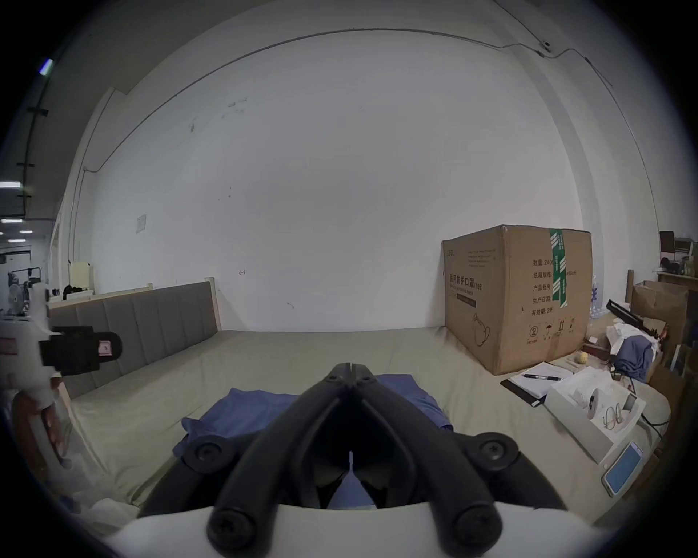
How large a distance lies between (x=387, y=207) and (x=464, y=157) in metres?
0.631

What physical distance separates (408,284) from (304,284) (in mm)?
610

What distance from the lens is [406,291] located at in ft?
3.792

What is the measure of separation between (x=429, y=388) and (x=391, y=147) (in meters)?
1.267

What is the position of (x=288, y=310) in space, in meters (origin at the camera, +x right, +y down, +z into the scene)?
(-0.371, 0.195, 1.239)

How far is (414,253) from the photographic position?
1.134 metres

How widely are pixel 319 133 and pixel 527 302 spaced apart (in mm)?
1428

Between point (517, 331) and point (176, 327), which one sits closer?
point (517, 331)

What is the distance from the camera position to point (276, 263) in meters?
1.226

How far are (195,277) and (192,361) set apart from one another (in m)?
0.810

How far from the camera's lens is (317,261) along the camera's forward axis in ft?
3.931

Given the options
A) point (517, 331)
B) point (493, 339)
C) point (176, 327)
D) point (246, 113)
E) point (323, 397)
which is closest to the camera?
point (323, 397)

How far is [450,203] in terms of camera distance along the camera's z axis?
42.51 inches

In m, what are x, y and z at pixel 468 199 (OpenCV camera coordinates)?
(0.730, -0.483, 1.061)

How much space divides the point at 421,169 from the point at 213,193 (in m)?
1.444

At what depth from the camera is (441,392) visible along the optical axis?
516mm

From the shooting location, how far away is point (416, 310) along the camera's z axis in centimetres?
115.8

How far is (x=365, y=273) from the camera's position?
1.174 meters

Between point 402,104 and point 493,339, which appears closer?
point 493,339

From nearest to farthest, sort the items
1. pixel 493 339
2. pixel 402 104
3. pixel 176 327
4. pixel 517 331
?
pixel 517 331
pixel 493 339
pixel 176 327
pixel 402 104

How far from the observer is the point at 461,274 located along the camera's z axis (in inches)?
34.28

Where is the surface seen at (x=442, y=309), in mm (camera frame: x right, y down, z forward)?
(556, 180, 1140)
